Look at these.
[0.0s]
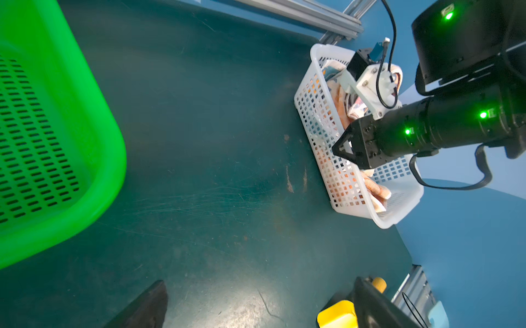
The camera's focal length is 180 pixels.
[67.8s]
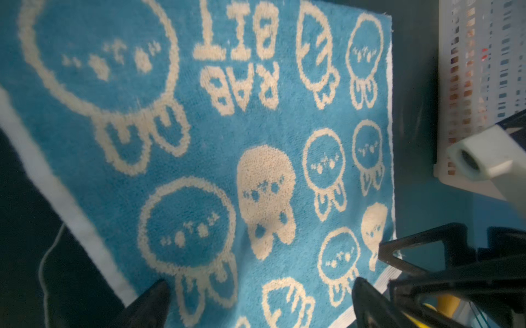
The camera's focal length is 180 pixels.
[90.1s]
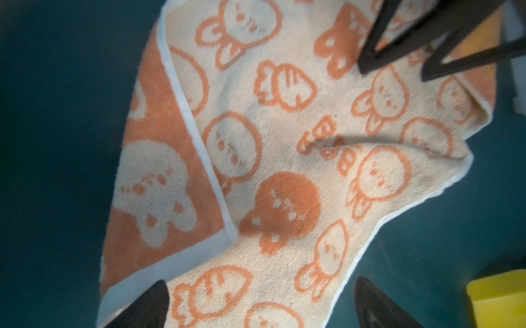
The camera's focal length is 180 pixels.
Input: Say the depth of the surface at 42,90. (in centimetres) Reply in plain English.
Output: Estimated at 11.4 centimetres.
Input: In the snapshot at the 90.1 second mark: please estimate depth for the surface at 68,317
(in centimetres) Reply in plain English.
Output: 11.9 centimetres or so.
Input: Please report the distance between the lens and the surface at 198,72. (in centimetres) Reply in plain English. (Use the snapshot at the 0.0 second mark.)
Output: I'd estimate 31.9 centimetres.
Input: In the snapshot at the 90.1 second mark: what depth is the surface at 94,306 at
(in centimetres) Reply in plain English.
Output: About 12.3 centimetres from the camera.
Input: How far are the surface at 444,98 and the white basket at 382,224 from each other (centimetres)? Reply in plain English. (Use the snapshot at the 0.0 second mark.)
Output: Somewhere around 21.3 centimetres.
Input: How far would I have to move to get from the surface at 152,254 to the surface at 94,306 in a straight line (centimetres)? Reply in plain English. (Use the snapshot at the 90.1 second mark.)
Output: Roughly 4.8 centimetres in a straight line.
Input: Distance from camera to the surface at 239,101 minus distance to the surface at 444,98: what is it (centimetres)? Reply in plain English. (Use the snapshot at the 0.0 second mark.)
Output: Around 16.8 centimetres, I think.
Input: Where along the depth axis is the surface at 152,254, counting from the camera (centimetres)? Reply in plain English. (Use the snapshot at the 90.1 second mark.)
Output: 12.6 centimetres or so.
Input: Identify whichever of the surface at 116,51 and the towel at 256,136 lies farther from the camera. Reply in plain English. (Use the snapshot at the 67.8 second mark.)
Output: The towel at 256,136 is the farther one.
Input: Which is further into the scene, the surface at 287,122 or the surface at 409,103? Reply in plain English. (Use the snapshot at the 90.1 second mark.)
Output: Looks like the surface at 409,103.
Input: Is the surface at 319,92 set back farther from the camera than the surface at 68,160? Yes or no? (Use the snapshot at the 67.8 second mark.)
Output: yes
